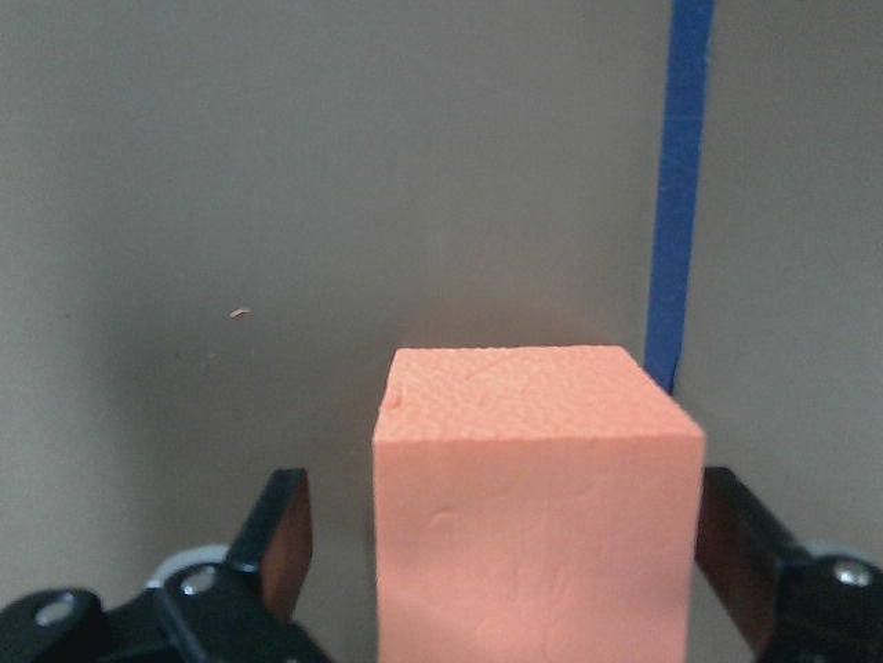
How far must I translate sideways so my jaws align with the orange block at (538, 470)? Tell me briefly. About 0.5 cm to the right.
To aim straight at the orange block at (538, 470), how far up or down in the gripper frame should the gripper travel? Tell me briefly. About 2.3 cm up.
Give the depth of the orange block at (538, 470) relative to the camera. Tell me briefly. About 11.4 cm from the camera.
